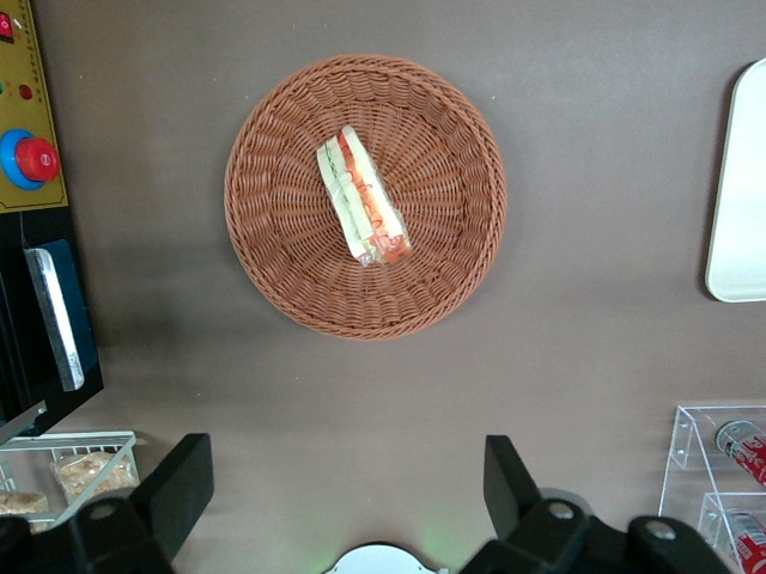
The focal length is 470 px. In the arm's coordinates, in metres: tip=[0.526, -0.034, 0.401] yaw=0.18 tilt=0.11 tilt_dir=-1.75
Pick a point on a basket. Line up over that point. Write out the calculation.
Basket: pixel (432, 146)
Going straight down, the gripper lands at: (387, 246)
Gap right in the picture ≈ 0.050 m
Gap up in the picture ≈ 0.112 m
Picture right, in the arm's axes = (cos(yaw), sin(yaw)) = (cos(0.18), sin(0.18)) = (0.984, 0.179)
Picture up, in the arm's axes = (-sin(yaw), cos(yaw)) = (-0.179, 0.984)
Move = gap right × picture right + gap up × picture up = 0.050 × (0.984, 0.179) + 0.112 × (-0.179, 0.984) = (0.029, 0.119) m
Goal = tip + move = (0.526, -0.034) + (0.029, 0.119) = (0.555, 0.085) m
Distance to move = √(0.029² + 0.119²) = 0.122 m
Lined up already (within 0.02 m)? 0.122 ≥ 0.02, so no
